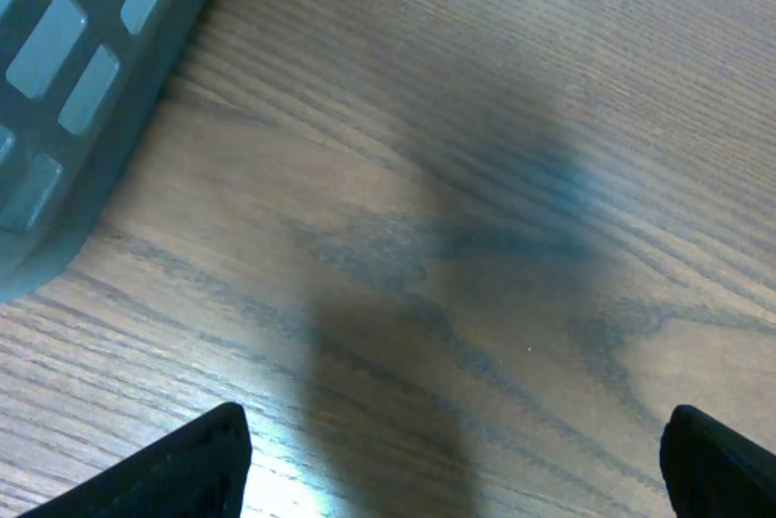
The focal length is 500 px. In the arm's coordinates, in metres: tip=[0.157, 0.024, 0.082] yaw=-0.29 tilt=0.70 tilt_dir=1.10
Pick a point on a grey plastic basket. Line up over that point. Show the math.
Grey plastic basket: pixel (69, 42)
Spot straight below the gripper: (411, 404)
Offset right in the picture: about -0.099 m
Offset up in the picture: about 0.097 m
Picture right, in the arm's axes = (cos(yaw), sin(yaw)) = (cos(-0.29), sin(-0.29)) = (0.958, -0.286)
Picture up, in the arm's axes = (-sin(yaw), cos(yaw)) = (0.286, 0.958)
Move = offset right * picture right + offset up * picture up = -0.099 * (0.958, -0.286) + 0.097 * (0.286, 0.958) = (-0.067, 0.121) m
Goal = tip + move = (0.157, 0.024) + (-0.067, 0.121) = (0.090, 0.145) m
Length of the move = sqrt((-0.067)^2 + 0.121^2) = 0.138 m
Lined up before the move (within 0.02 m)? 0.138 >= 0.02, so no
